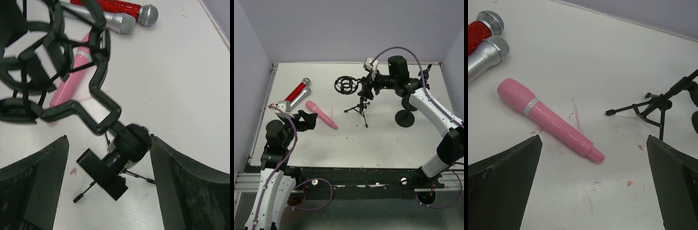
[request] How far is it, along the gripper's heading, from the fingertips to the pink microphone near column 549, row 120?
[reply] ~137 mm
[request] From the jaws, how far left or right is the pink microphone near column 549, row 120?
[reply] Left: 89 mm
